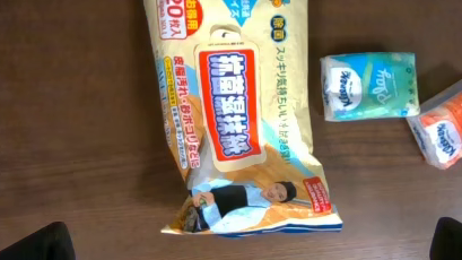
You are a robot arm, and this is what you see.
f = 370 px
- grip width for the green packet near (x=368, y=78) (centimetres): 5.2
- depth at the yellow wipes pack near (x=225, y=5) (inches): 10.8
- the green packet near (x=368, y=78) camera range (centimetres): 29.6
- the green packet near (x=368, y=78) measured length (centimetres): 7.7
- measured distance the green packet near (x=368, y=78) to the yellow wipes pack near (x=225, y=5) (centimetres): 12.8
